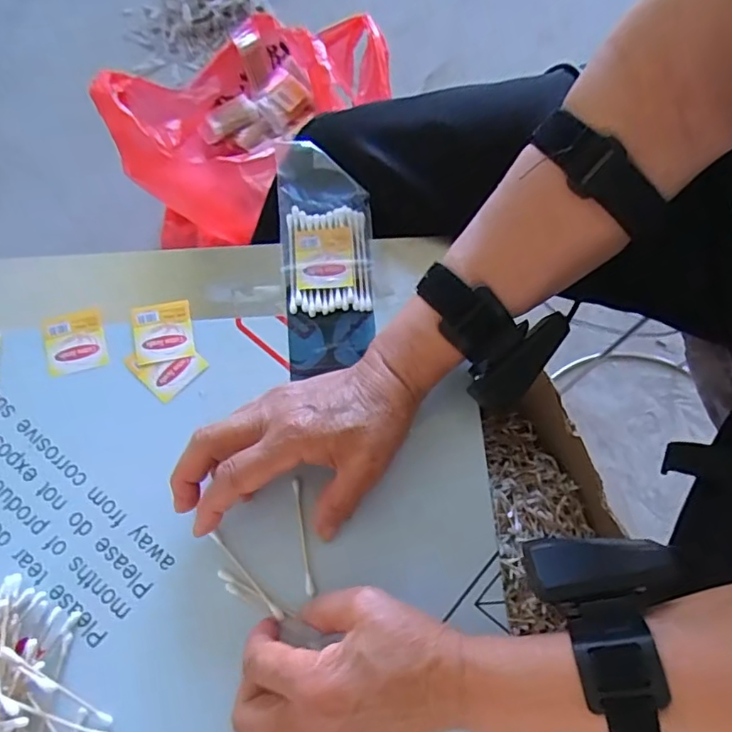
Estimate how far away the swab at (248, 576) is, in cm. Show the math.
Edge pixels: (211, 533), (284, 621)
Actual span ≈ 7.0 cm
Apparent span = sqrt((284 - 211)^2 + (621 - 533)^2) = 114 px
Focal length ≈ 560 px
Distance = focal length * actual span / apparent span = 560 * 7.0 / 114 = 34.4 cm
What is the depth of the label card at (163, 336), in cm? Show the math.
Edge pixels: (132, 337), (193, 328)
Actual span ≈ 4.2 cm
Apparent span = sqrt((193 - 132)^2 + (337 - 328)^2) = 62 px
Distance = focal length * actual span / apparent span = 560 * 4.2 / 62 = 37.9 cm
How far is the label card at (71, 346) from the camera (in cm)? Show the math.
Edge pixels: (44, 349), (105, 336)
Actual span ≈ 4.3 cm
Apparent span = sqrt((105 - 44)^2 + (349 - 336)^2) = 62 px
Distance = focal length * actual span / apparent span = 560 * 4.3 / 62 = 38.8 cm
